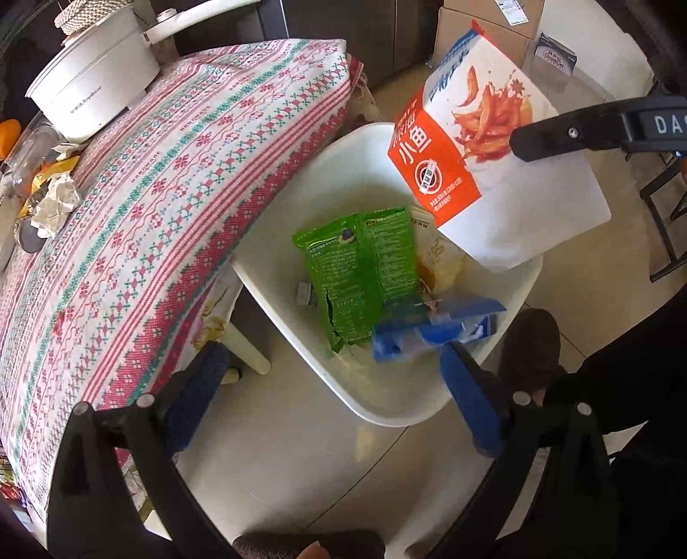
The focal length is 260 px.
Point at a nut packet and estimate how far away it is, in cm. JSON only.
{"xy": [361, 259], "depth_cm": 28.8}
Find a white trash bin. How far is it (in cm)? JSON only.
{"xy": [351, 177], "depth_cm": 28.2}
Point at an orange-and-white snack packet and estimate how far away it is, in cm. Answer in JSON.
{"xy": [504, 208], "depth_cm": 13.4}
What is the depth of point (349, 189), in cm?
29.4
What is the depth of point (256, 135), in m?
0.18
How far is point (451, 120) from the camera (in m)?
0.13
